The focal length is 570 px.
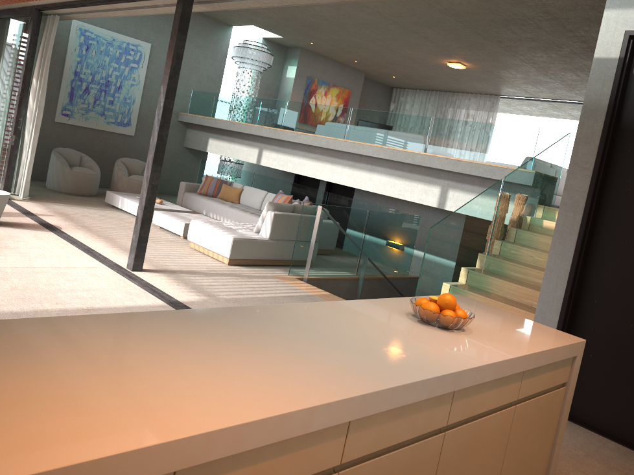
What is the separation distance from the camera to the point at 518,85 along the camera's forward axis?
45.4 feet

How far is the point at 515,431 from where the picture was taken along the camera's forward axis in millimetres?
2758

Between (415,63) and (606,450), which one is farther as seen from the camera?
(415,63)

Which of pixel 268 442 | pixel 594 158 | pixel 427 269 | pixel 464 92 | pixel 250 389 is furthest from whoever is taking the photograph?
pixel 464 92

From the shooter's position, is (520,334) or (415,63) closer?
(520,334)

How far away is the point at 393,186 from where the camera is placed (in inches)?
362

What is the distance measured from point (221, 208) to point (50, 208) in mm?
2825

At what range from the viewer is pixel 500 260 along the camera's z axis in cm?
655

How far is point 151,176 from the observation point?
598 centimetres

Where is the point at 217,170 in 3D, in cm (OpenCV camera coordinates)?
(-233, -158, 1332)

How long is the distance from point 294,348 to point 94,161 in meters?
10.2

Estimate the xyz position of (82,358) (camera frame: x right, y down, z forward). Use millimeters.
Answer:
(-647, 330, 1609)

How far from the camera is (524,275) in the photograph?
6355mm

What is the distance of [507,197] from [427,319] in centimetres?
442

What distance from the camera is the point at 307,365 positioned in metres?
1.91

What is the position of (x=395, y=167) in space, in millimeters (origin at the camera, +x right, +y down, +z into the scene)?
(1268, -1127, 9164)

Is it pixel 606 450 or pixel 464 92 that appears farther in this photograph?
pixel 464 92

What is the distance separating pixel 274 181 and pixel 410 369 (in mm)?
10052

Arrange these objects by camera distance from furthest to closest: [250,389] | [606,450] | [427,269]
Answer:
[427,269]
[606,450]
[250,389]

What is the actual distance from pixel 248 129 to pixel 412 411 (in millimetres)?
9845

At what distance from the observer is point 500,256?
6870 mm

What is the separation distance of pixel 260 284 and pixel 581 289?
11.5 ft

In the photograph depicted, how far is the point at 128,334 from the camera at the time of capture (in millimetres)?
1849
